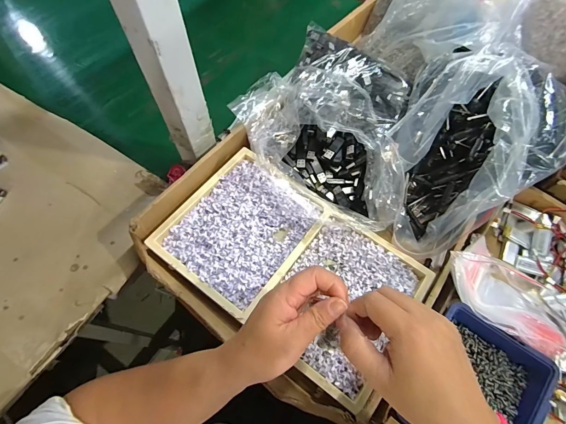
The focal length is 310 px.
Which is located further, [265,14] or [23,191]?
[265,14]

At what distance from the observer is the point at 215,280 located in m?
0.392

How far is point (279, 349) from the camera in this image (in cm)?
24.0

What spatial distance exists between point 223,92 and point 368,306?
50.6 centimetres

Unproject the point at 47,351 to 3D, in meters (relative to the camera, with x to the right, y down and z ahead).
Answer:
(-0.276, 0.165, 0.383)

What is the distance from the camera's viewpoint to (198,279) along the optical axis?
0.391 m

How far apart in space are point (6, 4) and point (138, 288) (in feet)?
2.764

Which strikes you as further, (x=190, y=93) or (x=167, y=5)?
(x=190, y=93)

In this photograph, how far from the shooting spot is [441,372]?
0.671ft

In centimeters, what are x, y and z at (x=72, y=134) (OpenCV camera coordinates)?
(-33.4, -12.4, 52.5)

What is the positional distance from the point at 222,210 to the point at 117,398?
22.9cm

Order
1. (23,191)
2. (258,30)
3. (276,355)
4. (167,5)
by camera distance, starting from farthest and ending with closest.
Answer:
1. (258,30)
2. (23,191)
3. (167,5)
4. (276,355)

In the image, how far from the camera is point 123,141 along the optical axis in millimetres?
554

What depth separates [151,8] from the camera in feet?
0.899

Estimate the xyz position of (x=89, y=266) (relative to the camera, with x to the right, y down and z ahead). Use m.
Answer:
(-0.256, 0.072, 0.432)

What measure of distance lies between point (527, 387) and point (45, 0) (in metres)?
1.037

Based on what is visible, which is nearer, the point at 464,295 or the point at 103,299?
the point at 464,295

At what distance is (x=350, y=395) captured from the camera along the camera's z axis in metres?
0.345

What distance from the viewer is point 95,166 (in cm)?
50.0

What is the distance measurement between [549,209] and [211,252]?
462 millimetres

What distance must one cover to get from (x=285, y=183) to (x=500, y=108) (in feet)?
0.905

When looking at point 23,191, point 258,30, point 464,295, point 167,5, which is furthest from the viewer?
point 258,30

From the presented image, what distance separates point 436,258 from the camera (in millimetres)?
423
